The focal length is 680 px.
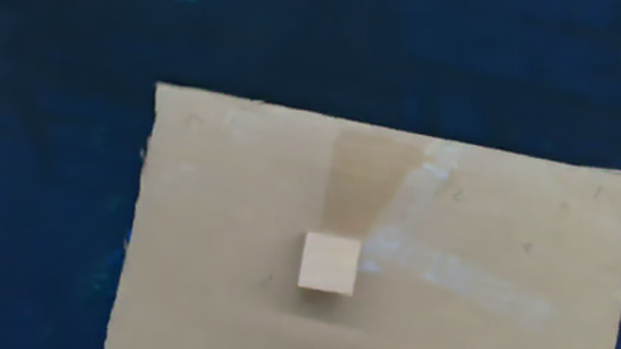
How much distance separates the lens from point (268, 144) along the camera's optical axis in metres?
0.400

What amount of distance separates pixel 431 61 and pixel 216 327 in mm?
201

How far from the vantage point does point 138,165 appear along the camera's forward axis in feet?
1.297

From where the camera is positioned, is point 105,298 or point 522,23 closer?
point 105,298

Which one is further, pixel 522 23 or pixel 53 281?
pixel 522 23

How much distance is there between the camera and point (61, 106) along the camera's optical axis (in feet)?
1.291

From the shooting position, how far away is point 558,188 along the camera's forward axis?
0.412m

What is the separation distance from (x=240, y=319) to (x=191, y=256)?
0.154 ft

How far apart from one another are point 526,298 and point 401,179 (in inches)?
4.02

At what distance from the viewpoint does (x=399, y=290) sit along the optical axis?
40.0 cm

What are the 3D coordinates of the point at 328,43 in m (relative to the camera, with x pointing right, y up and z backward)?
(0.011, 0.078, -0.407)

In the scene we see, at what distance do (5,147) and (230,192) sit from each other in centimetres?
13.3

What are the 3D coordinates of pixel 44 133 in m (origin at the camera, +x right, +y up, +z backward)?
(-0.154, 0.024, -0.392)

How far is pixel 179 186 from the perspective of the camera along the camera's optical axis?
1.297 feet

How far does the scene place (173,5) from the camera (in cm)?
40.0

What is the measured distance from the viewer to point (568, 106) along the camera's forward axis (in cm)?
41.7

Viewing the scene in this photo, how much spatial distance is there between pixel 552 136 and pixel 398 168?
9.5cm

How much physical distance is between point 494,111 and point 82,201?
249mm

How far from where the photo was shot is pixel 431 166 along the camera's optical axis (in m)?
0.406

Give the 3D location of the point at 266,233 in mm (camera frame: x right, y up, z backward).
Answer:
(-26, -34, -396)
